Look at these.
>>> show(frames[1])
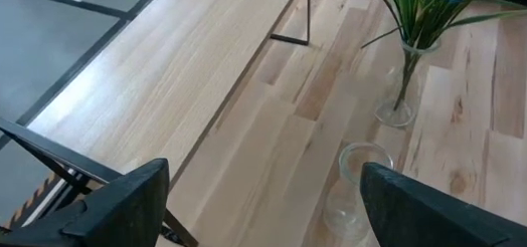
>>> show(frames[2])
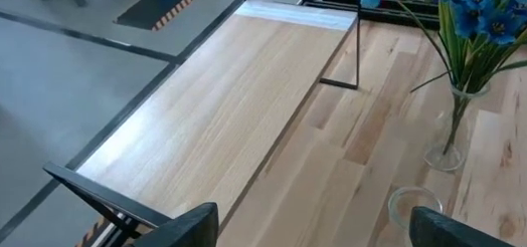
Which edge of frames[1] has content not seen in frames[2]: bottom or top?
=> Bottom
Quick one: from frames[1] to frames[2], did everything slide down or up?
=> Down
